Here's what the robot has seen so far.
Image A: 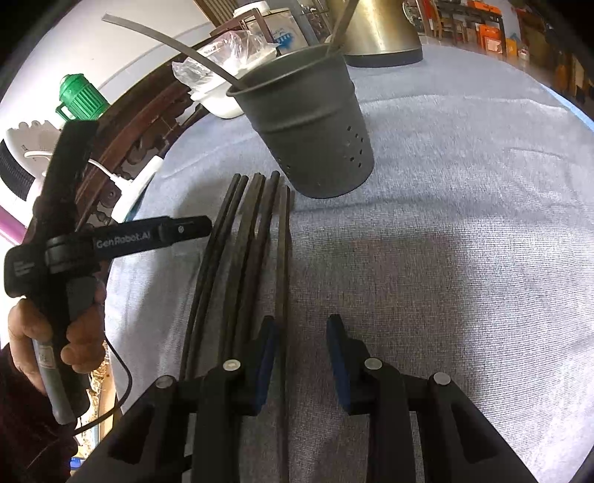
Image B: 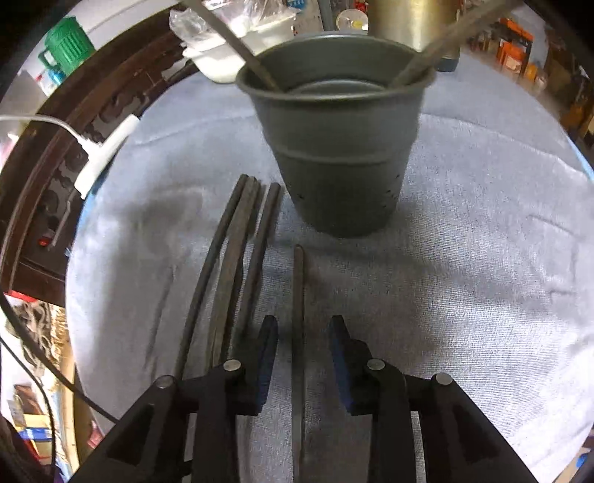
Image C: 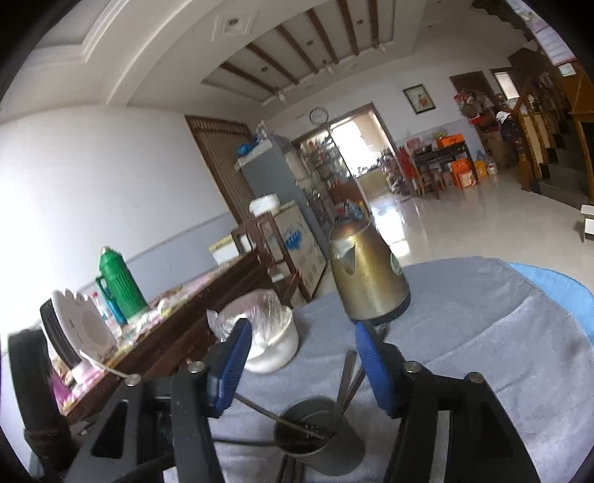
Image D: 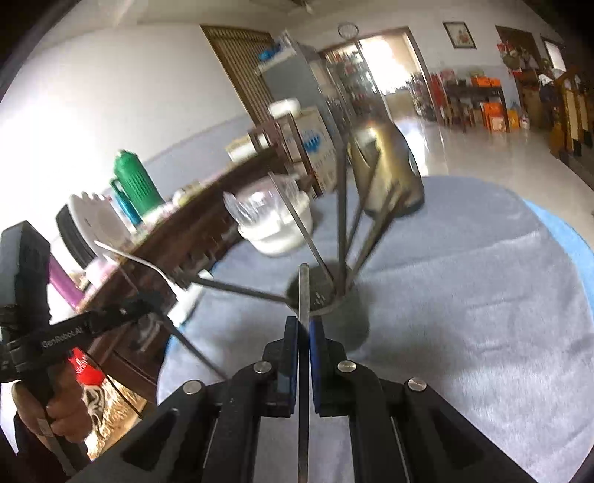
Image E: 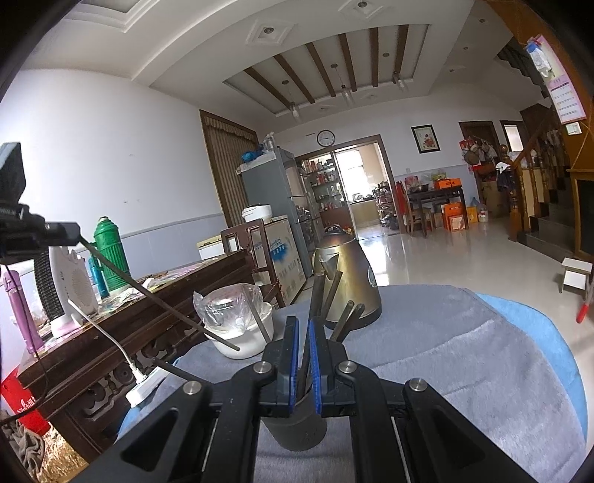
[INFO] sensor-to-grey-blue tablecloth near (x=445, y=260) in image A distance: 0.116 meters
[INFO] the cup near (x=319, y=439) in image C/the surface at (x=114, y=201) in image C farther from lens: the surface at (x=114, y=201) in image C
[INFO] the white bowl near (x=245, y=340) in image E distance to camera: 0.470 meters
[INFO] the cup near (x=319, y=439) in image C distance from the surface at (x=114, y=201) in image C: 1.907 meters
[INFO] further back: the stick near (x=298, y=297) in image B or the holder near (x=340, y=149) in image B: the stick
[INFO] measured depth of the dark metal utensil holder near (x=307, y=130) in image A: 0.116 meters
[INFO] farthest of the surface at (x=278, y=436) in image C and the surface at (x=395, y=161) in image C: the surface at (x=395, y=161) in image C
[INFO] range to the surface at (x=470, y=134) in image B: 0.154 meters
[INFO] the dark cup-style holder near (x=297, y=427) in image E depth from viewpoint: 0.215 meters
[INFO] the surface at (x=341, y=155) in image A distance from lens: 0.135 meters
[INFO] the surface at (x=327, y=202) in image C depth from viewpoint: 3.758 meters
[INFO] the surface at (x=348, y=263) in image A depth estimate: 0.140 meters
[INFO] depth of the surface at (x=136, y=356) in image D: 0.423 meters
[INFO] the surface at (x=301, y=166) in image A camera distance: 0.146 meters
